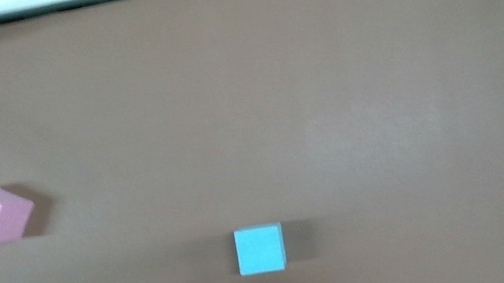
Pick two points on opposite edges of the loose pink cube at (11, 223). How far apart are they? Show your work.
Actual size ≈ 6.9 cm
Opposite edges: (11, 193), (11, 240)
Size in the image = 240 − 193 = 47 px
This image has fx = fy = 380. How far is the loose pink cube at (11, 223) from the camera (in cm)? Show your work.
Depth = focal length × actual size / size in the image = 380 × 6.9 / 47 = 55.8 cm
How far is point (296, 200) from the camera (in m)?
0.566
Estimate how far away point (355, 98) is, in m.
0.564
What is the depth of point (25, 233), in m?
0.571
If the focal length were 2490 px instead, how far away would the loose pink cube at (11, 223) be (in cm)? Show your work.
Depth = focal length × actual size / size in the image = 2490 × 6.9 / 47 = 365.6 cm
